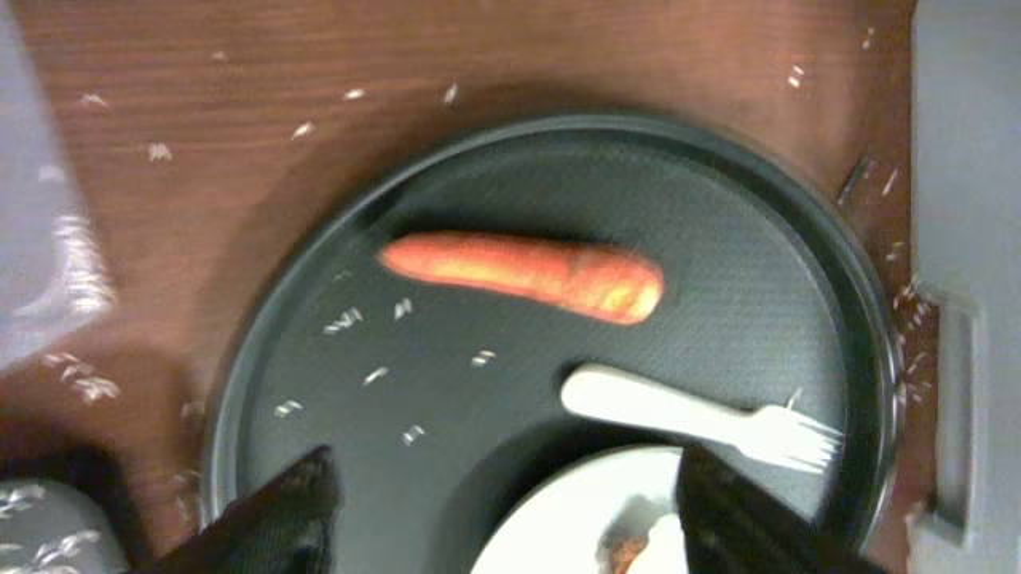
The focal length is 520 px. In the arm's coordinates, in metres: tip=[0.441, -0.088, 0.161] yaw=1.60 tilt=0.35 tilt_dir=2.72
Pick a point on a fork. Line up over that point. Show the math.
Fork: pixel (777, 437)
Going straight down, the gripper lands at: (459, 308)
Error right in the picture ≈ 0.183 m
Error up in the picture ≈ -0.080 m
Picture right, in the arm's axes = (cos(yaw), sin(yaw)) = (cos(1.60), sin(1.60)) = (-0.029, 1.000)
Picture up, in the arm's axes = (-sin(yaw), cos(yaw)) = (-1.000, -0.029)
Move = error right × picture right + error up × picture up = 0.183 × (-0.029, 1.000) + (-0.080) × (-1.000, -0.029) = (0.075, 0.185) m
Target = tip + move = (0.441, -0.088) + (0.075, 0.185) = (0.516, 0.097) m
Length of the move = √(0.075² + 0.185²) = 0.200 m
Lined up to begin with (within 0.02 m)? 0.200 ≥ 0.02, so no
